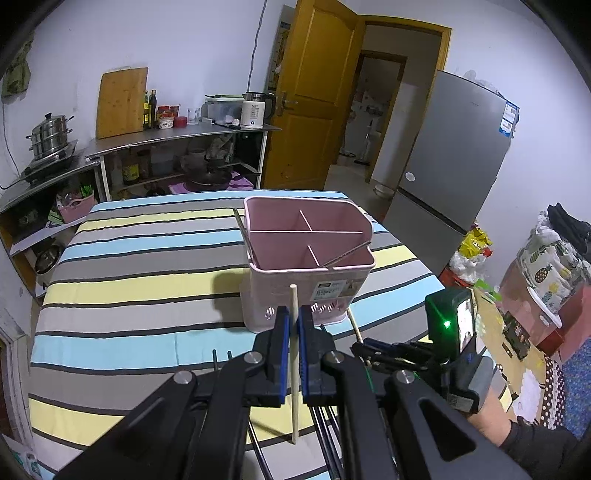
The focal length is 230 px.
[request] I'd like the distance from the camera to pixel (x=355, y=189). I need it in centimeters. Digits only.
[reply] 268.2
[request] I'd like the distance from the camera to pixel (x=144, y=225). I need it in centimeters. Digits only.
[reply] 38.7
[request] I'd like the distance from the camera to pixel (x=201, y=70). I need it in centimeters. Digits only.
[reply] 107.5
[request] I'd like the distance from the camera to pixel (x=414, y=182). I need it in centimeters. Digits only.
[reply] 108.0
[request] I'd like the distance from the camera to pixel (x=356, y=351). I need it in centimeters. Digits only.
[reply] 26.4
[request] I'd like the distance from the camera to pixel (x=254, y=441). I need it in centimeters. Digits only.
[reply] 17.1
